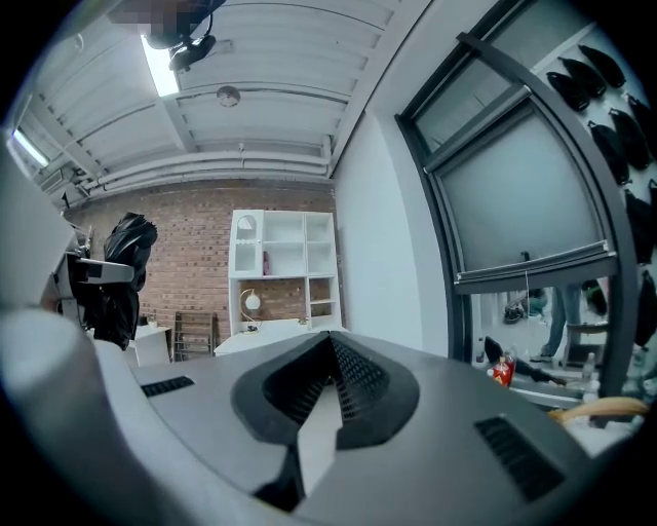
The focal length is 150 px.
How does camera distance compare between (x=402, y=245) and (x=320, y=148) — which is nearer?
(x=402, y=245)

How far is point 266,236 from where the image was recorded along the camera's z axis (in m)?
1.60

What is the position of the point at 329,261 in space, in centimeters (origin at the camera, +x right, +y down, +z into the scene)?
(-3.3, 3.1, 172.1)

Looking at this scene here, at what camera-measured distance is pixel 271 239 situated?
1594mm

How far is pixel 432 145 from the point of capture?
98.7 cm

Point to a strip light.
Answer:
(163,67)

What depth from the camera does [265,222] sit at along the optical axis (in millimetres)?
1610

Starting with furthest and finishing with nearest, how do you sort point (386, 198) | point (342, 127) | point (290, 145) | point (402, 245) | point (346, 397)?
point (290, 145), point (342, 127), point (386, 198), point (402, 245), point (346, 397)

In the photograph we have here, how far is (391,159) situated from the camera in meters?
0.92

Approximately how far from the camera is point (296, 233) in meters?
1.73

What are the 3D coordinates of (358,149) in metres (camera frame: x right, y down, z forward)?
(0.266, -1.085, 1.344)

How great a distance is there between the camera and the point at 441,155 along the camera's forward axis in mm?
774

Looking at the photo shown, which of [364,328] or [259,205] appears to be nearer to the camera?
[364,328]

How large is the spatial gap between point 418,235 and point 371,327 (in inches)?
32.59

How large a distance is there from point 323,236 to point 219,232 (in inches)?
48.32

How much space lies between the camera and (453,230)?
33.09 inches

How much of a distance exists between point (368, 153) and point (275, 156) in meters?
1.00

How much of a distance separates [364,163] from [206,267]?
1.95 metres
